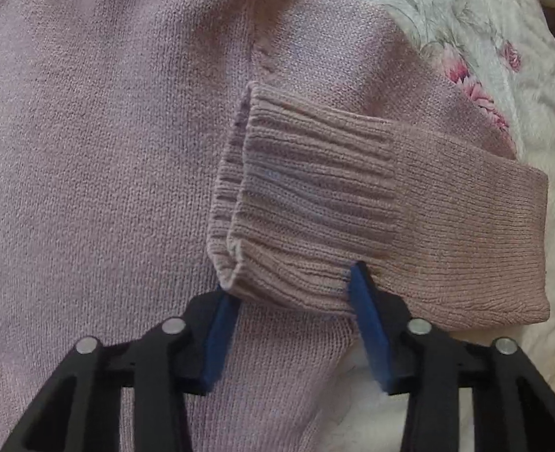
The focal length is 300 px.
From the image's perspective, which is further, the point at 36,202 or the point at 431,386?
the point at 36,202

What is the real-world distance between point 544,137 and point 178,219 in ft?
1.236

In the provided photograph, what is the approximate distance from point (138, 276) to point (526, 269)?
0.224 m

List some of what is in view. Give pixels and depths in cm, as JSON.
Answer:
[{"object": "dusty-pink knitted sweater", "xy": [65, 129], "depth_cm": 9.7}]

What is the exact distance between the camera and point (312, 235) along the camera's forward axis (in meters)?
0.114

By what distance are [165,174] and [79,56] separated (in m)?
0.070

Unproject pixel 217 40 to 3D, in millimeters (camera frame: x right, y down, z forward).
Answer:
(-26, -75, 106)

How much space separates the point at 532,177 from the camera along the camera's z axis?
158 mm

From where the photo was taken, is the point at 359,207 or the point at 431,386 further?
the point at 359,207

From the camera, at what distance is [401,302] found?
0.090m

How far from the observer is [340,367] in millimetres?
131

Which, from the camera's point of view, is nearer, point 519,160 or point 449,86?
point 449,86

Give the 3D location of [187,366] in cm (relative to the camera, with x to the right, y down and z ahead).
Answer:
(-2.4, 3.7, 7.1)

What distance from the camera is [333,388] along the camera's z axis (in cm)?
12.9

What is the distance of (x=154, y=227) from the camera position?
109mm

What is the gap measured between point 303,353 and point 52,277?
109 millimetres

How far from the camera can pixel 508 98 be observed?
196 millimetres

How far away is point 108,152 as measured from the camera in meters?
0.104
